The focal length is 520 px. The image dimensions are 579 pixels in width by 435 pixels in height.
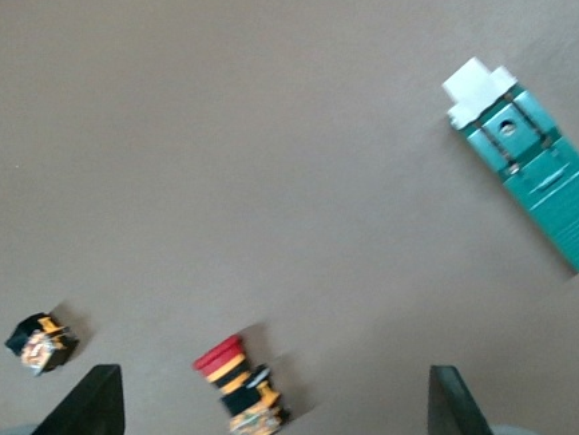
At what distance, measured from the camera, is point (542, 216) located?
11.42 inches

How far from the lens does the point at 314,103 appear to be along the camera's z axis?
37.0 cm

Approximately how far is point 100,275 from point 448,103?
1.033ft

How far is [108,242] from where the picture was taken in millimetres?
446

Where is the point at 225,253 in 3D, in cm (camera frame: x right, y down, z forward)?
(-4.9, 2.8, 40.5)

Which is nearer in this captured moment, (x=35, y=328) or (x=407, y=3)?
(x=407, y=3)

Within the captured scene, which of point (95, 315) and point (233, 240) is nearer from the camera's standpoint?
point (233, 240)

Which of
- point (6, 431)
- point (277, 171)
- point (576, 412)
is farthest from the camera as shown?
point (6, 431)

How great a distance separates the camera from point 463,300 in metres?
0.339

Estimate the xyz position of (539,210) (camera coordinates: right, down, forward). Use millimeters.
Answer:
(144, -4, 290)

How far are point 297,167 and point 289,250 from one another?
61 mm

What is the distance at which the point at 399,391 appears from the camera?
359mm

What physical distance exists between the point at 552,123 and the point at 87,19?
37.4 centimetres

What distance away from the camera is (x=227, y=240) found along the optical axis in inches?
15.87

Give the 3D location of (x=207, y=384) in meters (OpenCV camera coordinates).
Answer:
(-0.064, 0.132, 0.418)

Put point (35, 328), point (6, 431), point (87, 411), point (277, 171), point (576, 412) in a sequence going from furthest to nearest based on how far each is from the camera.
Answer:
point (6, 431), point (35, 328), point (277, 171), point (576, 412), point (87, 411)

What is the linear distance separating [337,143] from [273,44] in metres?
0.089

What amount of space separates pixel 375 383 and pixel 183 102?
25.6 centimetres

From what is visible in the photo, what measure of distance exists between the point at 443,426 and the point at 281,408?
0.889ft

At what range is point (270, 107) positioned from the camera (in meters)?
0.383

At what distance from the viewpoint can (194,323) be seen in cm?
41.9

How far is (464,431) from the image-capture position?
115mm

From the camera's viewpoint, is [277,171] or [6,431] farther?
[6,431]
